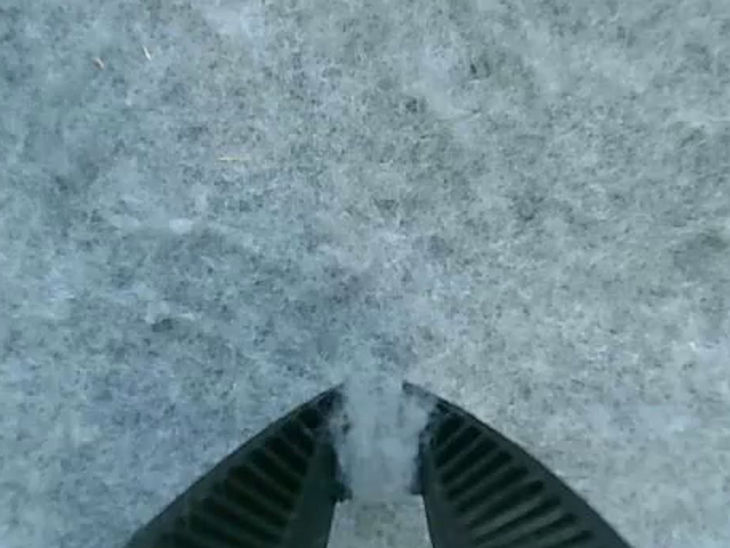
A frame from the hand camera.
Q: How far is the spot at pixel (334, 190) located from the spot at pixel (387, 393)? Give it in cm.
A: 3.8 centimeters.
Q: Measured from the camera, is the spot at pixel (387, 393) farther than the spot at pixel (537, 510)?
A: Yes.
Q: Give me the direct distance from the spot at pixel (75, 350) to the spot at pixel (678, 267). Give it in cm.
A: 11.1 centimeters.
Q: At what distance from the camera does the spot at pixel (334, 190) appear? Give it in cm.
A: 13.4 centimeters.
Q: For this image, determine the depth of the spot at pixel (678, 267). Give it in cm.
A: 12.8 centimeters.
